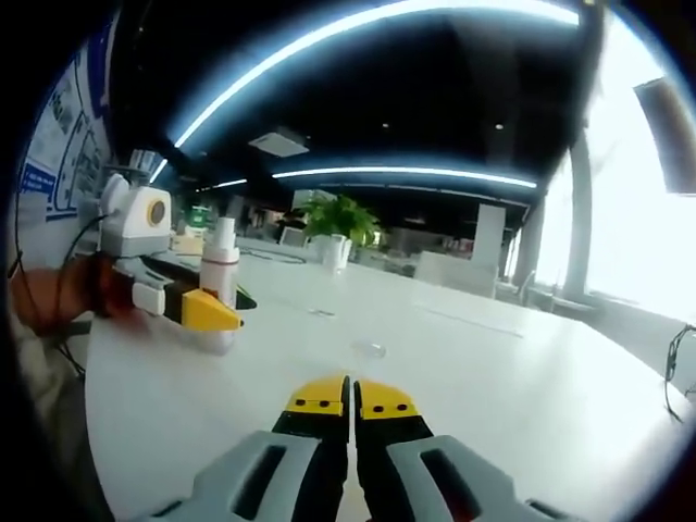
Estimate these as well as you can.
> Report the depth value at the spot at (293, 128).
The distance between the lens and the spot at (293, 128) is 10.2 feet.
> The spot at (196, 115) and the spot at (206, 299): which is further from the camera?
Measured from the camera, the farther of the spot at (196, 115) and the spot at (206, 299) is the spot at (196, 115).
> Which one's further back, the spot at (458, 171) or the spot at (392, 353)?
Of the two, the spot at (458, 171) and the spot at (392, 353), the farther is the spot at (458, 171).
